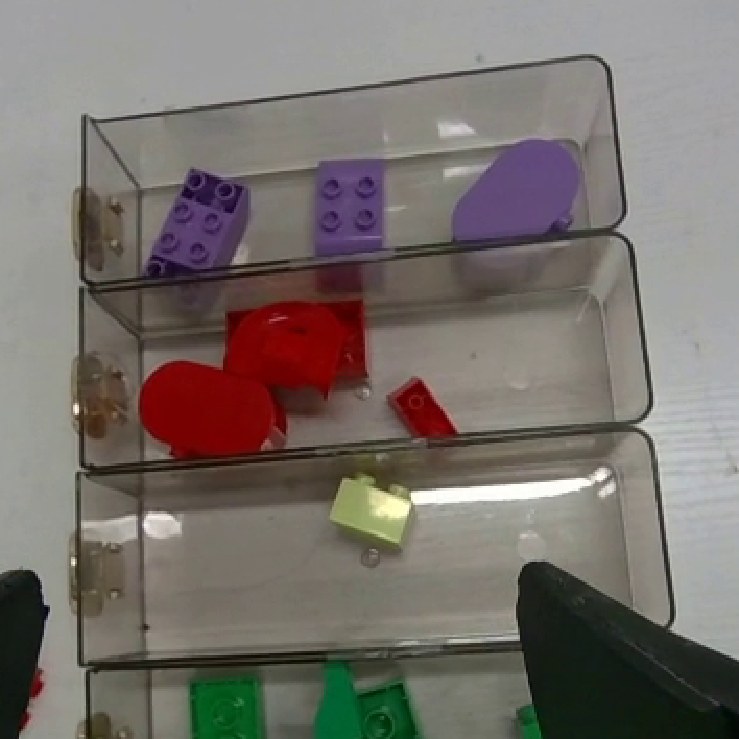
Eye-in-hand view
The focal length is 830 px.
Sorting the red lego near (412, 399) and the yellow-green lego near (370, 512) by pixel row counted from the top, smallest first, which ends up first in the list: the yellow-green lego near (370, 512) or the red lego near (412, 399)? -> the red lego
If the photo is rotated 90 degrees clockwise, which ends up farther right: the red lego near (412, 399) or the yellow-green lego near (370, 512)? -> the red lego
